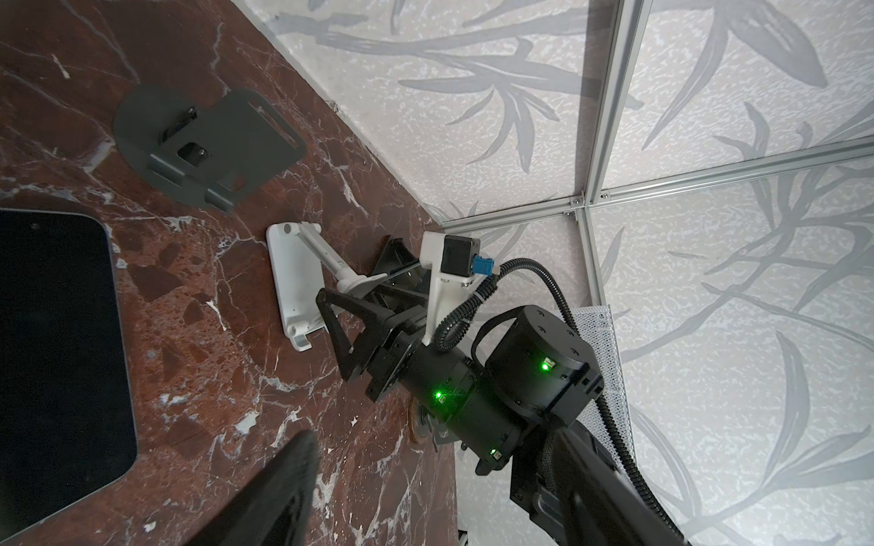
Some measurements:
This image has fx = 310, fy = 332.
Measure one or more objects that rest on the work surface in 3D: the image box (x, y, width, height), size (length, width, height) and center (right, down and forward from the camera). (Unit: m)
1. dark gray metal stand: [113, 85, 193, 128], [0.087, 0.063, 0.096], [-0.159, -0.093, 0.219] m

